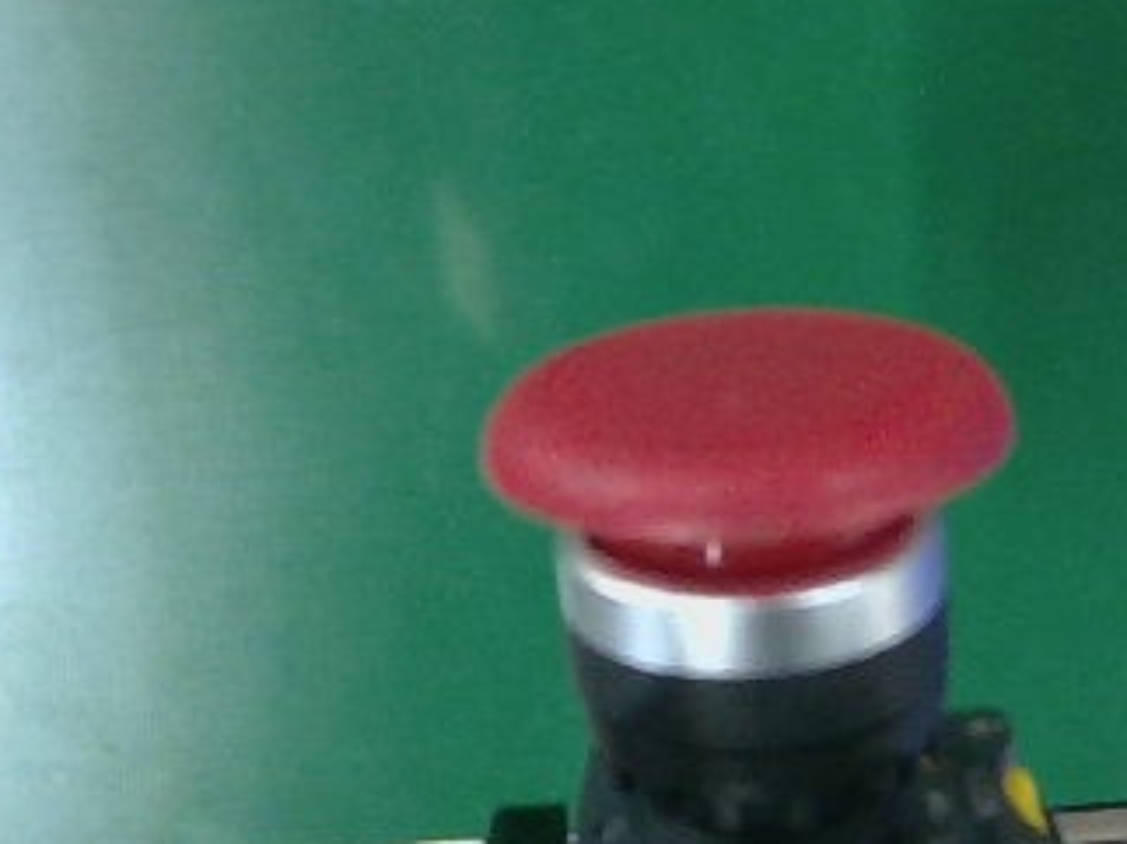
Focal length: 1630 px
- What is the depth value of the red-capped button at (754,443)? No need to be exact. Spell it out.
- one hundred forty-one millimetres
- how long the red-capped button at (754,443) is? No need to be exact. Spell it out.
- forty-nine millimetres
